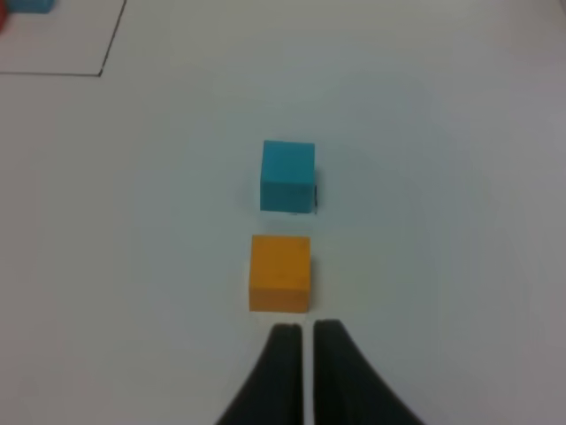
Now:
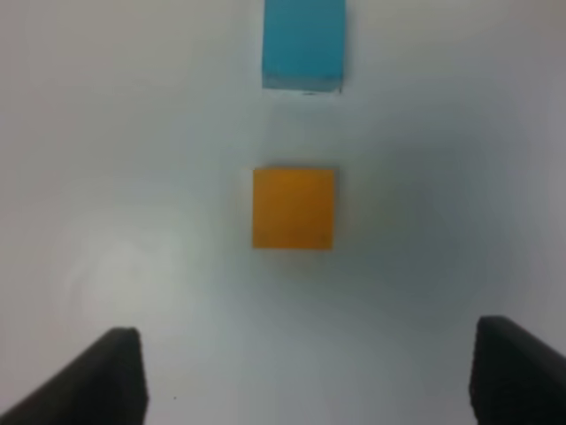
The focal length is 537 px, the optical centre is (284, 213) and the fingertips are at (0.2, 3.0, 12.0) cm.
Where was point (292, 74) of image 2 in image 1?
[280, 185]
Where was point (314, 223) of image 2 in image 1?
[295, 266]
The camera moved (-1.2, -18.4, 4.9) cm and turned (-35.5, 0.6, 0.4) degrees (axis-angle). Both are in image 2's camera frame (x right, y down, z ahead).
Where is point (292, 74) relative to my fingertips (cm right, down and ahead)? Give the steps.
Match in image 1: (280, 185)
Lens distortion: small
Without the rotation = (280, 185) rotated by (35.5, -0.6, -0.4) degrees = (271, -214)
Parallax in y = -214 - 74 = -288 px
Pixels from centre = -214 - 213 = -427 px
Depth = (focal length * move down - pixels from centre * move ahead) / parallax = (537 * (-18.4) - (-427) * 4.9) / (-288) = (-9880.8 - (-2092.3)) / (-288) = -7788.5 / (-288) = 27.0 cm
Right of the camera = (x - centre x) * depth / focal length = (292 - 284) * 27.0 / 537 = 0.4 cm
Down from the camera = (y - centre y) * depth / focal length = (74 - 213) * 27.0 / 537 = -7.0 cm
Offset = (right, down, depth) - fingertips = (0.4, -7.0, 27.0) - (0.2, 3.0, 12.0) = (0.2, -10.0, 15.0) cm
Would the fingertips close on that exact spot? no
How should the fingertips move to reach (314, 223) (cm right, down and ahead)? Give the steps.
Match in image 1: (295, 266)
Lens distortion: small
Without the rotation = (295, 266) rotated by (35.5, -0.6, -0.4) degrees = (289, -95)
Parallax in y = -95 - 223 = -318 px
Pixels from centre = -95 - 213 = -308 px
Depth = (focal length * move down - pixels from centre * move ahead) / parallax = (537 * (-18.4) - (-308) * 4.9) / (-318) = (-9880.8 - (-1509.2)) / (-318) = -8371.6 / (-318) = 26.3 cm
Right of the camera = (x - centre x) * depth / focal length = (314 - 284) * 26.3 / 537 = 1.5 cm
Down from the camera = (y - centre y) * depth / focal length = (223 - 213) * 26.3 / 537 = 0.5 cm
Offset = (right, down, depth) - fingertips = (1.5, 0.5, 26.3) - (0.2, 3.0, 12.0) = (1.3, -2.5, 14.3) cm
Would the fingertips close on that exact spot? no
